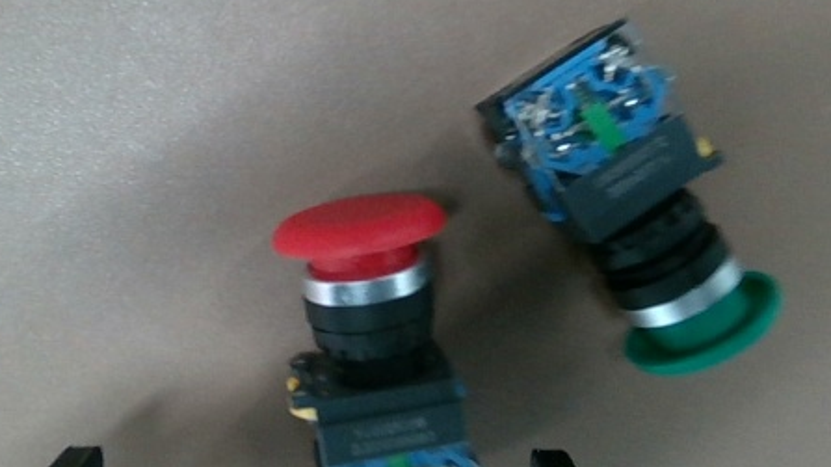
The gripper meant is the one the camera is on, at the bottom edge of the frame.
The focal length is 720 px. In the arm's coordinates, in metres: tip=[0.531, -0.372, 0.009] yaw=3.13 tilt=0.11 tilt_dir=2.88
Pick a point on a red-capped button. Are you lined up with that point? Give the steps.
Red-capped button: pixel (374, 378)
Where the gripper would land: (319, 464)
Offset right in the image: about 0.013 m
Offset up in the image: about 0.021 m
Image right, in the arm's axes = (cos(yaw), sin(yaw)) = (cos(3.13), sin(3.13)) = (-1.000, 0.012)
Image up, in the arm's axes = (-sin(yaw), cos(yaw)) = (-0.012, -1.000)
Move = offset right * image right + offset up * image up = 0.013 * (-1.000, 0.012) + 0.021 * (-0.012, -1.000) = (-0.013, -0.021) m
Goal = tip + move = (0.531, -0.372) + (-0.013, -0.021) = (0.518, -0.393) m
Length of the move = sqrt((-0.013)^2 + (-0.021)^2) = 0.025 m
Lined up (within 0.02 m)? 0.025 >= 0.02, so no
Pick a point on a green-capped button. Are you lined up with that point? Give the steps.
Green-capped button: pixel (636, 213)
Where the gripper would land: (319, 464)
Offset right in the image: about 0.069 m
Offset up in the image: about 0.058 m
Image right, in the arm's axes = (cos(yaw), sin(yaw)) = (cos(3.13), sin(3.13)) = (-1.000, 0.012)
Image up, in the arm's axes = (-sin(yaw), cos(yaw)) = (-0.012, -1.000)
Move = offset right * image right + offset up * image up = 0.069 * (-1.000, 0.012) + 0.058 * (-0.012, -1.000) = (-0.070, -0.057) m
Goal = tip + move = (0.531, -0.372) + (-0.070, -0.057) = (0.461, -0.429) m
Length of the move = sqrt((-0.070)^2 + (-0.057)^2) = 0.090 m
Lined up (within 0.02 m)? 0.090 >= 0.02, so no
